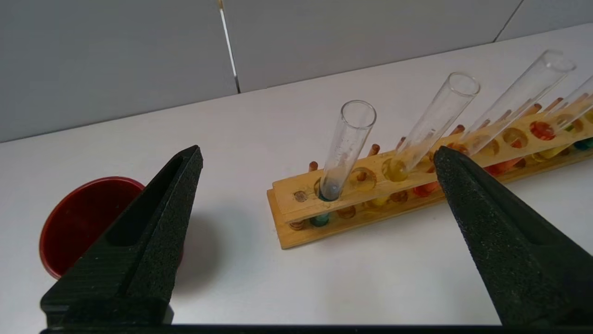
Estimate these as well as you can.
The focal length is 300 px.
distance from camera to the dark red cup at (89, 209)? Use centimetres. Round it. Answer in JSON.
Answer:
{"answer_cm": 25}
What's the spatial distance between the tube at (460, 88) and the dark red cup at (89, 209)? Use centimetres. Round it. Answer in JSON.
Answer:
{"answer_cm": 29}
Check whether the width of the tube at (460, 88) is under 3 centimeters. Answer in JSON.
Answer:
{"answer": true}
